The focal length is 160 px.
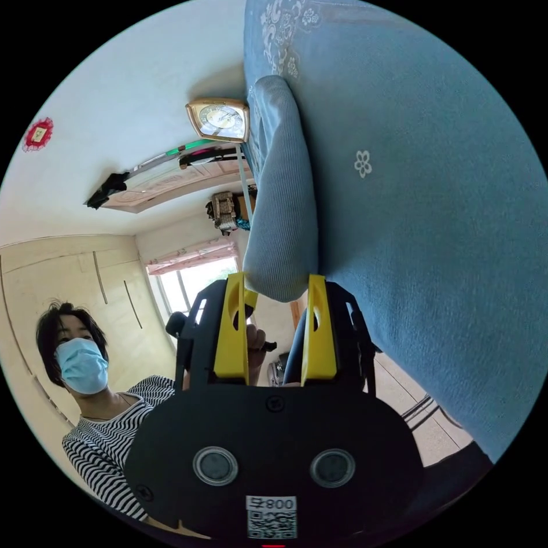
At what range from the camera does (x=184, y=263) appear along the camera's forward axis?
3687 mm

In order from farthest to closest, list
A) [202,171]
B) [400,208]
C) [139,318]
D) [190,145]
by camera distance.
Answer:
[139,318] > [202,171] > [190,145] > [400,208]

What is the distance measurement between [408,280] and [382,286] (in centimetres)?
3.1

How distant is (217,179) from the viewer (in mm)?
2261

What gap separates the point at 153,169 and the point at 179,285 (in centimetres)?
340.3

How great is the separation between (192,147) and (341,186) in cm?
168.9

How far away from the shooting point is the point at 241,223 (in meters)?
3.00

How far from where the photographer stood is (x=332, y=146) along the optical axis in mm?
154

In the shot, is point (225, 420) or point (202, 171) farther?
point (202, 171)

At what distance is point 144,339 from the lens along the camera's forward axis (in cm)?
313.4

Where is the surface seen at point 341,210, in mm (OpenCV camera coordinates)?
(79, -75, 173)

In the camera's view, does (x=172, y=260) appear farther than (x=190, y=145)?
Yes

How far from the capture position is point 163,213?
2.81 meters

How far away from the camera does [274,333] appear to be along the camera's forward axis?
4.40 meters

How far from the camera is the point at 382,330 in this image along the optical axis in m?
0.12

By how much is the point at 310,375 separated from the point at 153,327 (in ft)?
16.85

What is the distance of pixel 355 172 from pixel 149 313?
5104 millimetres

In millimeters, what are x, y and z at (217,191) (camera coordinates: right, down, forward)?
(-987, -1446, 2560)

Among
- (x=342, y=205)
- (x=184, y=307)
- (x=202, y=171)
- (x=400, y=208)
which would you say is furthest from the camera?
(x=184, y=307)

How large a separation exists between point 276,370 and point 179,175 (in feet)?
16.48

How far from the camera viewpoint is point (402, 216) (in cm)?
9.2

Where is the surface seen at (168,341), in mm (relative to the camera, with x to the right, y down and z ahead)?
(-3269, 2057, 4134)

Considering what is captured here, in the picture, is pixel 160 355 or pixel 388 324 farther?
pixel 160 355
